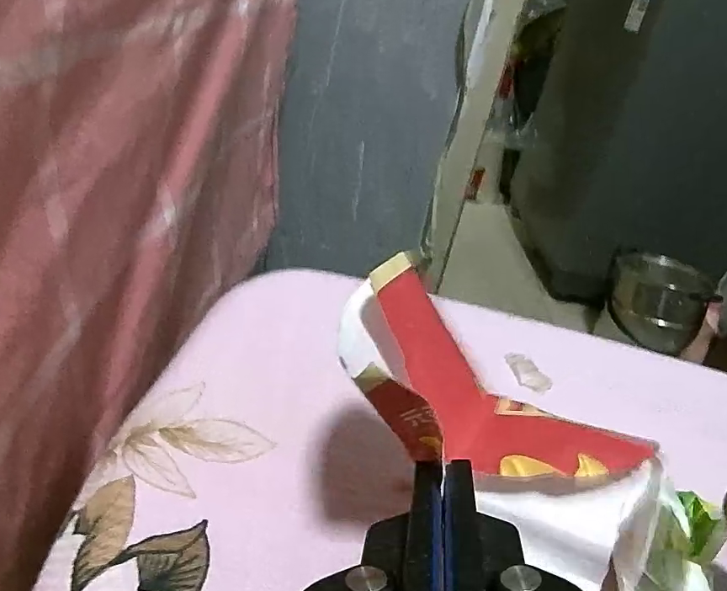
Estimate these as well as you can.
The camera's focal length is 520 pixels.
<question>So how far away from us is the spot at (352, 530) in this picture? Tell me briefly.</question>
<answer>About 162 mm from the camera.</answer>
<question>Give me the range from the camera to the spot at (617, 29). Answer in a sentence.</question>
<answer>It's about 917 mm away.</answer>
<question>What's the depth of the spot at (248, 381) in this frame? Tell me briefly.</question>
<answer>Somewhere near 211 mm.</answer>
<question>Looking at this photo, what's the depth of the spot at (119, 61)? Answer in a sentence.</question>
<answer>The depth is 173 mm.</answer>
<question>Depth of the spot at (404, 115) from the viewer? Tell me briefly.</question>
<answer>596 mm.</answer>
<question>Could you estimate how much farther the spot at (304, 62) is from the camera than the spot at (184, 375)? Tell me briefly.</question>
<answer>353 mm farther.</answer>
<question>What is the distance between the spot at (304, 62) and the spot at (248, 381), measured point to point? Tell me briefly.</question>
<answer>Just about 467 mm.</answer>
